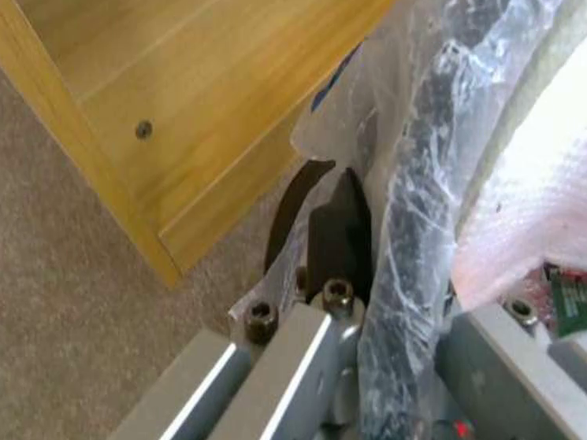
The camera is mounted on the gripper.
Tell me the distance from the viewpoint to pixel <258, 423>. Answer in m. 0.068 metres, roughly.
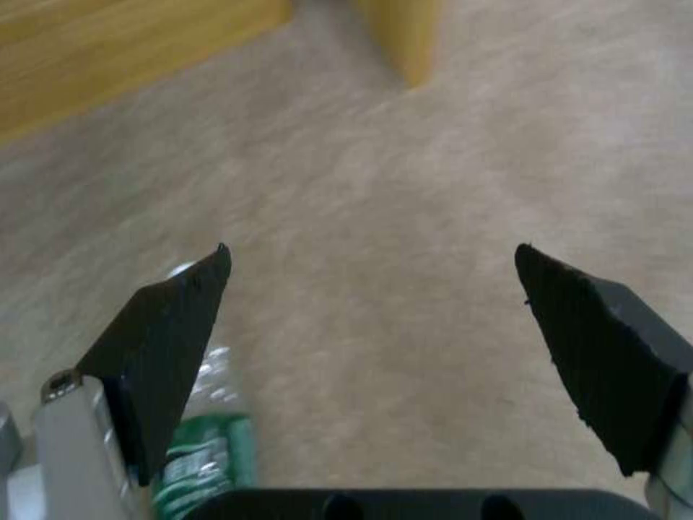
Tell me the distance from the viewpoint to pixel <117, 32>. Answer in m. 0.375 metres, roughly.
